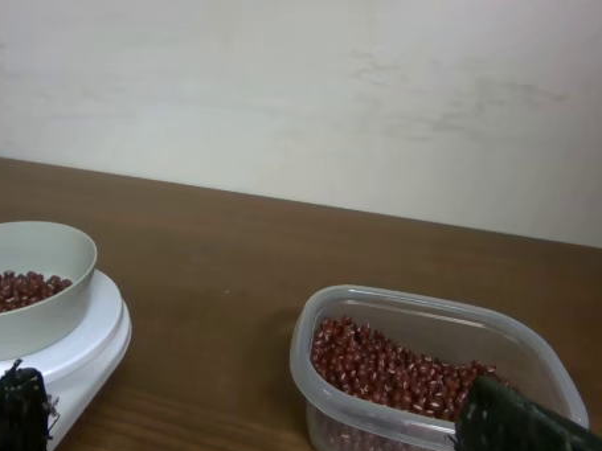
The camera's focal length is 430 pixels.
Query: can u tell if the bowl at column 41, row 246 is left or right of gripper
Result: Left.
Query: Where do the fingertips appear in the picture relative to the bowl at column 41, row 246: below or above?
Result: Below.
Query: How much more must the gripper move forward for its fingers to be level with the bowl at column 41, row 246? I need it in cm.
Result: 23.4 cm.
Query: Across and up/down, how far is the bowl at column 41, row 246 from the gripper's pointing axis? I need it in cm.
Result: Left by 17.5 cm, down by 7.7 cm.
